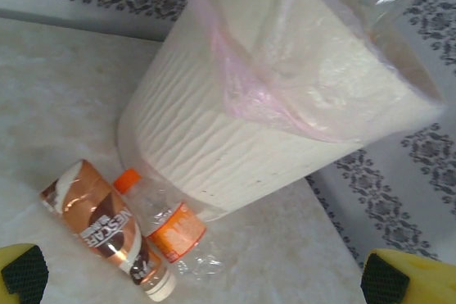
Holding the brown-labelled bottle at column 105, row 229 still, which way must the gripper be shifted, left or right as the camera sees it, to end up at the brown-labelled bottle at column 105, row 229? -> Left.
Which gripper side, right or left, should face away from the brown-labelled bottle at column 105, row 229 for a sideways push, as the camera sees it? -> Right.
